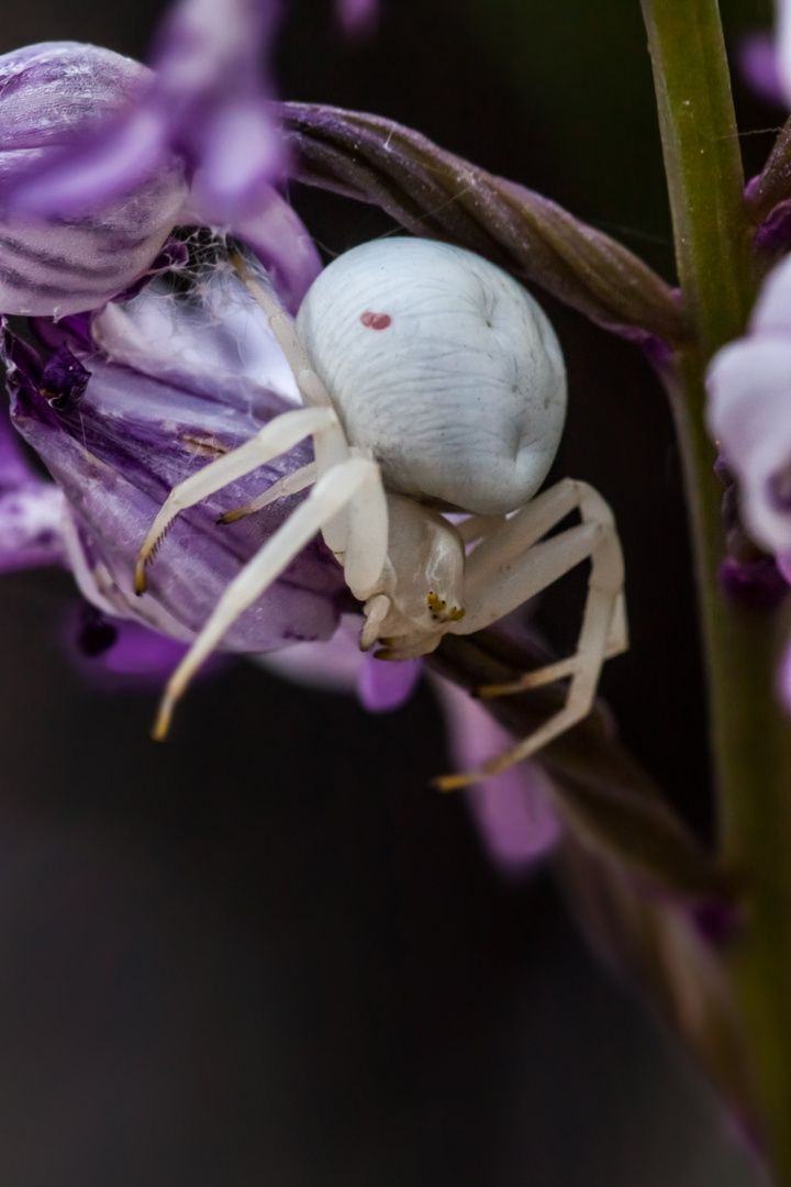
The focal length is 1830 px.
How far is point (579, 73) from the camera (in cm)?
5.8
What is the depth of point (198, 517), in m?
0.048
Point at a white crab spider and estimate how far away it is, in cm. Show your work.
Pixel: (420, 453)
Opposite edges: (348, 253), (524, 756)
Size in the image = √((524 - 348)² + (756 - 253)²) = 533 px
Real size ≈ 1.4 cm
Depth = focal length × real size / size in the image = 1830 × 1.4 / 533 = 4.8 cm
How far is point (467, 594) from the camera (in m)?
0.050
